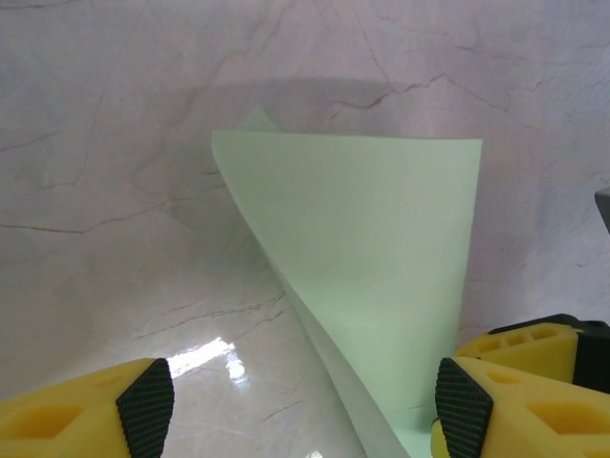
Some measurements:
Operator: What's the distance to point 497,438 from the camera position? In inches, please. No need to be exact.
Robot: The camera is 3 inches from point 497,438.
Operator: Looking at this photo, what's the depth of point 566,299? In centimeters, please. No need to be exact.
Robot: It's about 30 centimeters away.
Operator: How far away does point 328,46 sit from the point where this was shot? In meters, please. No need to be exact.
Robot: Looks like 0.14 meters.
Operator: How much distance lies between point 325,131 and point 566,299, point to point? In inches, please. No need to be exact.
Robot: Roughly 10 inches in a straight line.
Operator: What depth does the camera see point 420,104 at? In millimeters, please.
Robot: Point 420,104 sits about 173 millimeters away.
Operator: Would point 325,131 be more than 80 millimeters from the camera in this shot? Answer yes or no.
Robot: yes
